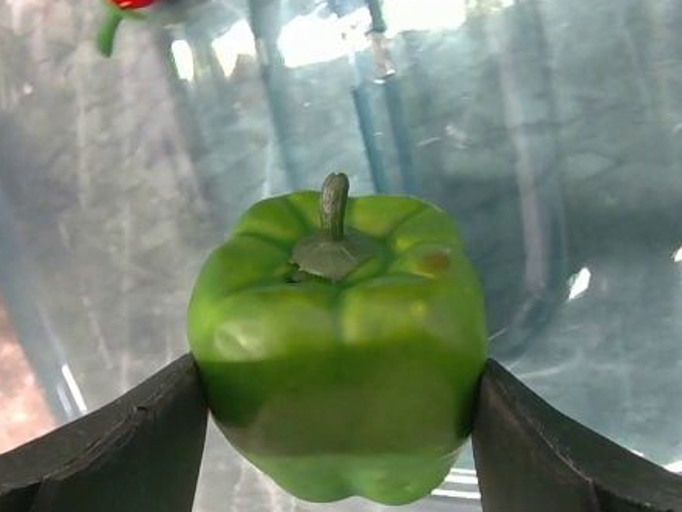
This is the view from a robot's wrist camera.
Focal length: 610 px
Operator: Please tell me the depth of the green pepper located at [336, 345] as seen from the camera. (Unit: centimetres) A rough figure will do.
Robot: Roughly 12 centimetres from the viewpoint.
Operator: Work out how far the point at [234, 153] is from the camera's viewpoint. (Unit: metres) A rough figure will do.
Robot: The camera is 0.25 metres from the point at [234, 153].
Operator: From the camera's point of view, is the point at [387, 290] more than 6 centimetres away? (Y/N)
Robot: Y
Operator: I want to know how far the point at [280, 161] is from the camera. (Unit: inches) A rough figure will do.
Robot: The point at [280, 161] sits about 9 inches away.
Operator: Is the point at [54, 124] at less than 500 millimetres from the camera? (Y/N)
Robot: Y
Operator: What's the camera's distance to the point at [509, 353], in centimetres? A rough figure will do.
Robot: The depth is 22 centimetres.
